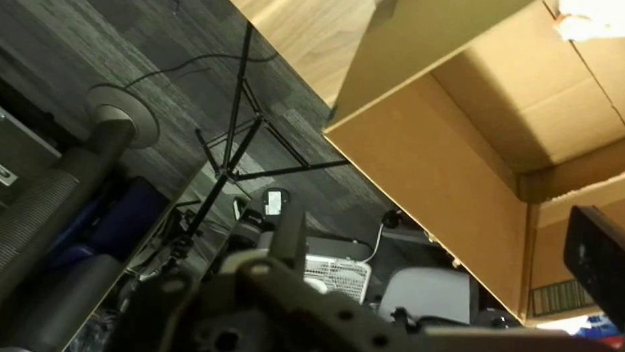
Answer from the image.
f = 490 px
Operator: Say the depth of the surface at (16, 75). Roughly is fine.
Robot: 208 centimeters
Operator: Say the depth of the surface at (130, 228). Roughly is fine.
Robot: 211 centimeters
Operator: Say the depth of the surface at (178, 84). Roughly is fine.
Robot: 188 centimeters
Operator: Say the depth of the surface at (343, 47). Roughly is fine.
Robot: 70 centimeters
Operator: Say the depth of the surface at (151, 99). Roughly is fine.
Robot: 198 centimeters
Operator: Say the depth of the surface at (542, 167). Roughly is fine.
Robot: 73 centimeters
